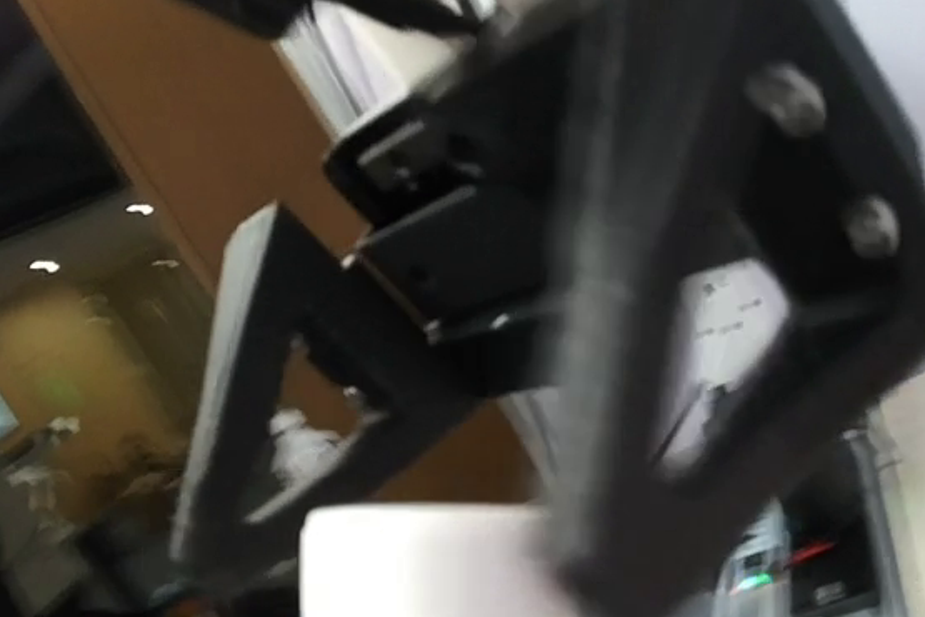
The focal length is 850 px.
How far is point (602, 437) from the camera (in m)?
0.078
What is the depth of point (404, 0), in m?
0.136
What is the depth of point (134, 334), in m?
4.158
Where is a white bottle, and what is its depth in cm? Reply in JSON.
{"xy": [439, 616], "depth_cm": 7.5}
